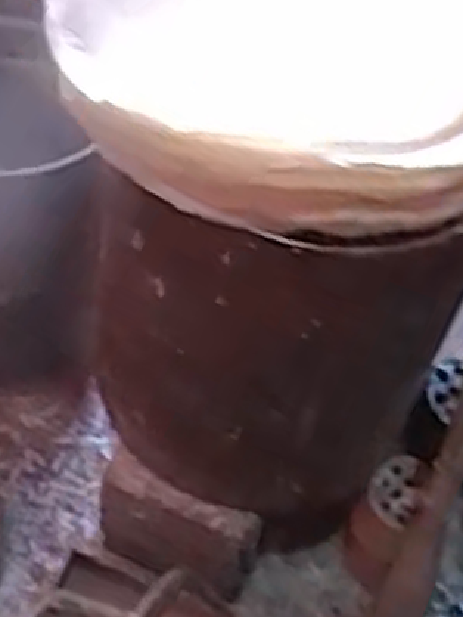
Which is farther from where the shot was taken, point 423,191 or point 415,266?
point 415,266

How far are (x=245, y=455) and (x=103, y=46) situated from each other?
466 millimetres

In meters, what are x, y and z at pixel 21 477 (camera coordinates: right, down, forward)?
(-0.270, 0.217, 1.375)

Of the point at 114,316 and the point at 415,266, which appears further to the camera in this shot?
the point at 114,316

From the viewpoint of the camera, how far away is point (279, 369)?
94.4 cm

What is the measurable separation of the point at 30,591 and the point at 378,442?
21.07 inches

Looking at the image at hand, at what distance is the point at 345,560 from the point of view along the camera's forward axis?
4.443 ft

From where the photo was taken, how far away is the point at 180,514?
3.895 ft

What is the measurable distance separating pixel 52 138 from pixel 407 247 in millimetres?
590

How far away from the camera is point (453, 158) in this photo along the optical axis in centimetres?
75.8

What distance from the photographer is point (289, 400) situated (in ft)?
3.232

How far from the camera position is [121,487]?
1.215 metres

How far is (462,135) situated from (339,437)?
34.4cm

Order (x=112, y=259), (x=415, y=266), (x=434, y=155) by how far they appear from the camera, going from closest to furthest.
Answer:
(x=434, y=155) < (x=415, y=266) < (x=112, y=259)

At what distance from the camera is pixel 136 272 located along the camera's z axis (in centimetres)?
95.3

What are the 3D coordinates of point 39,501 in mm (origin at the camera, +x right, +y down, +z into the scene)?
(-245, 245, 1365)

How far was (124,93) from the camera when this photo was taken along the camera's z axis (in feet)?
2.580

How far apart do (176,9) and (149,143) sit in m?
0.135

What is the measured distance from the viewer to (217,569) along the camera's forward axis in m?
1.267

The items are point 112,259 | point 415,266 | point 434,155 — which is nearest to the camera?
point 434,155

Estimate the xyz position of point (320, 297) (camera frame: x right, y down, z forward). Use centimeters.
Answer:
(7.0, -0.9, 86.3)

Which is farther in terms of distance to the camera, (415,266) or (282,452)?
(282,452)

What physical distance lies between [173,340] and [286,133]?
0.279 meters
